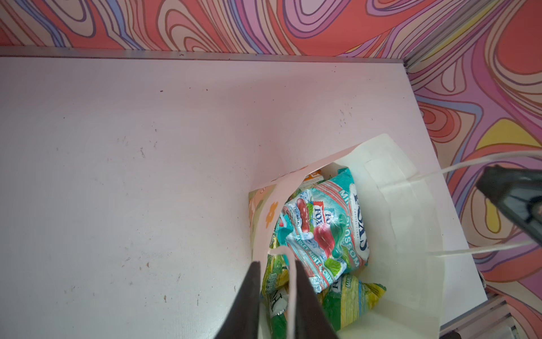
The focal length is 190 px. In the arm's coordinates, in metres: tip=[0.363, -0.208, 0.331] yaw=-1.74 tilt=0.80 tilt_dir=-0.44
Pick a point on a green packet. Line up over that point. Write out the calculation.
Green packet: at (351, 297)
Spot straight below the gripper: (229, 240)
Error right in the picture ≈ 0.127 m
Error up in the picture ≈ -0.049 m
Picture right, in the arm's axes = (cos(yaw), sin(yaw)) = (cos(-1.74), sin(-1.74)) = (-0.168, -0.986)
Picture up, in the arm's axes = (-sin(yaw), cos(yaw)) = (0.986, -0.168)
Move = error right * picture right + error up * picture up = 0.127 * (-0.168, -0.986) + (-0.049) * (0.986, -0.168) = (-0.070, -0.117) m
Goal = tip + move = (0.363, -0.208) + (-0.070, -0.117) = (0.293, -0.325) m
Length of the move = sqrt((-0.070)^2 + (-0.117)^2) = 0.136 m
Lined up before the move (within 0.02 m)? 0.136 >= 0.02, so no
